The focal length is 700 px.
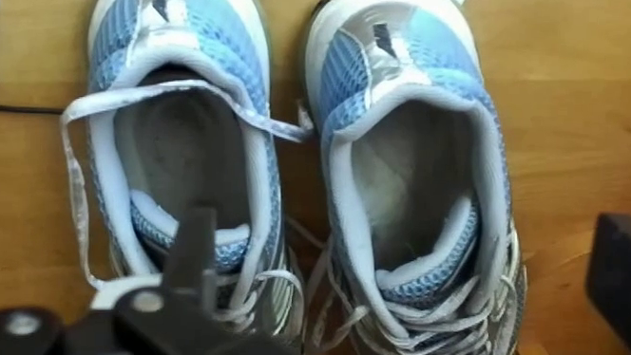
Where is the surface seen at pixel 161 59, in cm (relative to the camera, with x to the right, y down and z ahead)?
(-5.3, -4.1, 23.7)

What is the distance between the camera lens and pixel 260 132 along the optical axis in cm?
27.0

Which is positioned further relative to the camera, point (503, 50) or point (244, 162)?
point (503, 50)

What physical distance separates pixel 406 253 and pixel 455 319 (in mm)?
38

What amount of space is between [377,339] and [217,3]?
0.174m

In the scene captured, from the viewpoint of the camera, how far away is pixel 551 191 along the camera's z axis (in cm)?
41.7

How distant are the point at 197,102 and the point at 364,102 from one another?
75 millimetres

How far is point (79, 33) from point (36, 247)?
13.0cm

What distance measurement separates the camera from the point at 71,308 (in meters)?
0.409

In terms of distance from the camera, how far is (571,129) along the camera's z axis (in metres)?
0.398

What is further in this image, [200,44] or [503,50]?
[503,50]

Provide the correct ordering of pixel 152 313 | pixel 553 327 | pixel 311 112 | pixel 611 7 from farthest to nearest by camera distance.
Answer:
pixel 553 327
pixel 611 7
pixel 311 112
pixel 152 313

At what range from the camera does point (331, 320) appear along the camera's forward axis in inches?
16.16

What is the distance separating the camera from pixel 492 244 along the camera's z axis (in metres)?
0.296

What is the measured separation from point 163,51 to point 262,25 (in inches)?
3.71

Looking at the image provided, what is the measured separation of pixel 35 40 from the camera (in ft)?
1.082

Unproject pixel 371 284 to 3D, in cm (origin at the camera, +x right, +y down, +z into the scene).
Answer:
(2.3, 4.5, 29.7)

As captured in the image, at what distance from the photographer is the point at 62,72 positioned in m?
0.340

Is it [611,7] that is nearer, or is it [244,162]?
[244,162]

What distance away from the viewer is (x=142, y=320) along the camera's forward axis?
108 millimetres

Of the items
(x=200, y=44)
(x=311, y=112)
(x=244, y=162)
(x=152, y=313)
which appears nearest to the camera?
(x=152, y=313)

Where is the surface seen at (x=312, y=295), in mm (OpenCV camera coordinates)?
(-3, 71, 419)

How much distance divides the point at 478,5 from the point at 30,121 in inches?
9.26
